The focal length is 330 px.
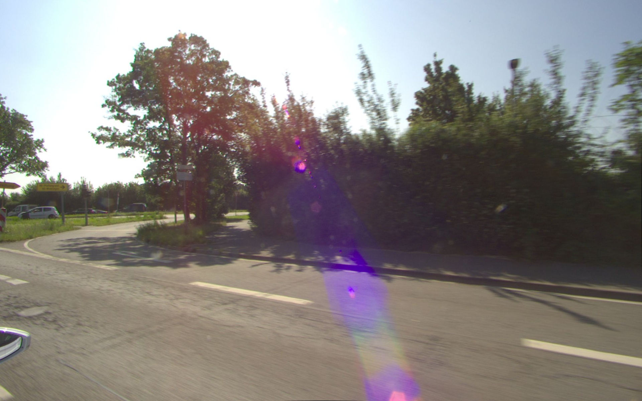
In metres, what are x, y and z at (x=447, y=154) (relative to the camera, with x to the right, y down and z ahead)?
(3.77, -1.48, 9.77)

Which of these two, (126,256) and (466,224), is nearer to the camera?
(466,224)

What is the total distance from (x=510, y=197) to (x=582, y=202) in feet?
5.14

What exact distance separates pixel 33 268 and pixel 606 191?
47.6 ft

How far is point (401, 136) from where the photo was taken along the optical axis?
1118cm

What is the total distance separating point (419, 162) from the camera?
10058 millimetres

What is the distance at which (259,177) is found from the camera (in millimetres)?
15986

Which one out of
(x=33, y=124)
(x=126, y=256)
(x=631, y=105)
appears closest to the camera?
(x=631, y=105)

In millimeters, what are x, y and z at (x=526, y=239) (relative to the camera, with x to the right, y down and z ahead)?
(5155, 786, 8253)

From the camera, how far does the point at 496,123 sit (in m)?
9.17

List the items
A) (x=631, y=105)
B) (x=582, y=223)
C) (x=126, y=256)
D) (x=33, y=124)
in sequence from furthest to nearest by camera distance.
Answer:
(x=33, y=124)
(x=126, y=256)
(x=582, y=223)
(x=631, y=105)

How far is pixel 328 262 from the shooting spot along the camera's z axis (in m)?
9.07

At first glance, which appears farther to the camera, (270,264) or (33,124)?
(33,124)

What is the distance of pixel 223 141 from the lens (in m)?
21.9

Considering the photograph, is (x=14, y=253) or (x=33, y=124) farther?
(x=33, y=124)

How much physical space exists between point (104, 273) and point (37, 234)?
589 inches

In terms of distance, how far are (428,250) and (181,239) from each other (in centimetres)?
989

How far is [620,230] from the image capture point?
793 cm

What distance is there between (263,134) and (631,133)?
11.5 m

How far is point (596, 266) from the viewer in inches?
301

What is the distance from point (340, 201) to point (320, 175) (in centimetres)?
146

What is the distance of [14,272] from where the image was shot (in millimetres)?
8134

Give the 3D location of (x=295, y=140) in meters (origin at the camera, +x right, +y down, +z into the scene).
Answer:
(-1.20, -2.90, 14.89)
